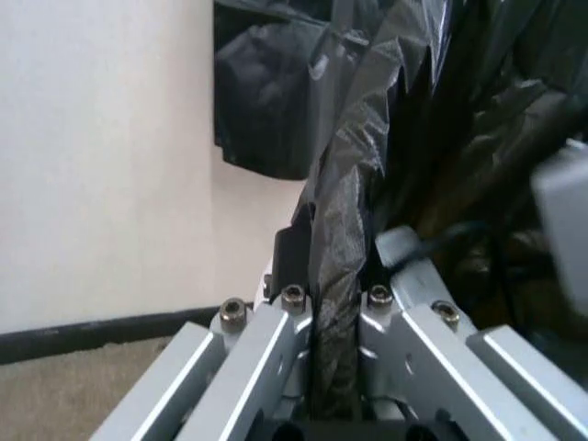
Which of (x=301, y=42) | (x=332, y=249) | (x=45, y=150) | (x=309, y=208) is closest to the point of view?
(x=332, y=249)

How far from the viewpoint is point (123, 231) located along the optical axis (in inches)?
19.25

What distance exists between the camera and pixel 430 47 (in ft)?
0.345

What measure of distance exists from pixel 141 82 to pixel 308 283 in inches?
15.42

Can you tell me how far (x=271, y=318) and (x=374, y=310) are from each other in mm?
32

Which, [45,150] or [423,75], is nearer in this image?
[423,75]

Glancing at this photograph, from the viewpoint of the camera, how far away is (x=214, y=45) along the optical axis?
352 millimetres

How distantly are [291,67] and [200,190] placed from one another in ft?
0.786

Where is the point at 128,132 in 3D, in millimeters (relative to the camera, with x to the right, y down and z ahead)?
(-235, -94, 420)

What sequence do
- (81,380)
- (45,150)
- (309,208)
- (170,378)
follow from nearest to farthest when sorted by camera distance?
(170,378) < (309,208) < (45,150) < (81,380)

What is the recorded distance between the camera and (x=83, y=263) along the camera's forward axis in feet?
1.615

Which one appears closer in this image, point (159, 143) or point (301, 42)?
point (301, 42)

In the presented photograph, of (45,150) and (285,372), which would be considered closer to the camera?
(285,372)

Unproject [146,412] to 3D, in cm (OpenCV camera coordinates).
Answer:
(-3.0, 3.0, 6.1)

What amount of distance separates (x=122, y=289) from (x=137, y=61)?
0.316m

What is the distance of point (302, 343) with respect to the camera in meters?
0.090

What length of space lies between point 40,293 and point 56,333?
0.243ft

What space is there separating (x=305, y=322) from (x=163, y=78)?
0.398 metres

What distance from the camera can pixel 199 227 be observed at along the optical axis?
53.3cm

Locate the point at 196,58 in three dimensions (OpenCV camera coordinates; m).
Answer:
(-0.132, -0.166, 0.402)

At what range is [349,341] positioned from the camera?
91 millimetres

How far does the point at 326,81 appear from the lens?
0.357 m

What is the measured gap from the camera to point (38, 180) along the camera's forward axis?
0.413 meters
